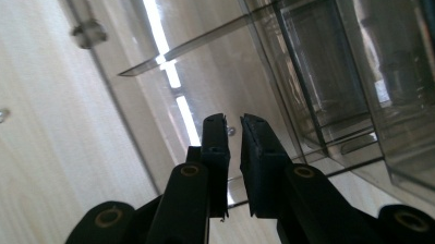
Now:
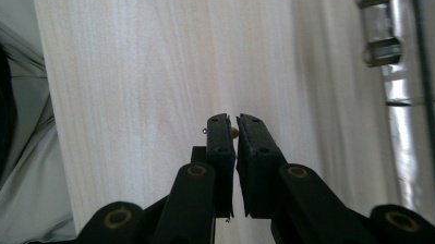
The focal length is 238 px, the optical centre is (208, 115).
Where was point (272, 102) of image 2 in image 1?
[76, 93]
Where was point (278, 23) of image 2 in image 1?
[59, 19]
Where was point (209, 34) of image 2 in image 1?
[1, 43]
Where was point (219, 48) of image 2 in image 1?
[14, 54]
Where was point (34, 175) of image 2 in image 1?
out of view
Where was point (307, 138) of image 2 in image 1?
[116, 117]
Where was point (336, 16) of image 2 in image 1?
[109, 0]
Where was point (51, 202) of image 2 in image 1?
out of view
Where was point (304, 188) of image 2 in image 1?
on the gripper
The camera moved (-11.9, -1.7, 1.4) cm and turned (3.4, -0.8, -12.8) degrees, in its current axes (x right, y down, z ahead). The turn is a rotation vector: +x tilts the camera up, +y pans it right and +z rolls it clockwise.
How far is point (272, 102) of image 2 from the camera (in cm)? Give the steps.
Match in image 1: (76, 93)
Lens distortion: small
Without the rotation = (76, 93) rotated by (-3.4, 0.8, 12.8) degrees = (88, 79)
Parallax in x = 88 − 272 = -184 px
Pixels from centre = 88 − 208 = -120 px
Depth = (focal length × move right − pixels from centre × move ahead) ÷ parallax = (238 × (-11.9) − (-120) × 1.4) ÷ (-184) = (-2832.2 − (-168)) ÷ (-184) = -2664.2 ÷ (-184) = 14.5 cm
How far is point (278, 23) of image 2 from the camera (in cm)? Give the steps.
Match in image 1: (59, 19)
Lens distortion: small
Without the rotation = (59, 19) rotated by (-3.4, 0.8, 12.8) degrees = (90, 7)
Parallax in x = 90 − 278 = -188 px
Pixels from centre = 90 − 208 = -118 px
Depth = (focal length × move right − pixels from centre × move ahead) ÷ parallax = (238 × (-11.9) − (-118) × 1.4) ÷ (-188) = (-2832.2 − (-165.2)) ÷ (-188) = -2667 ÷ (-188) = 14.2 cm
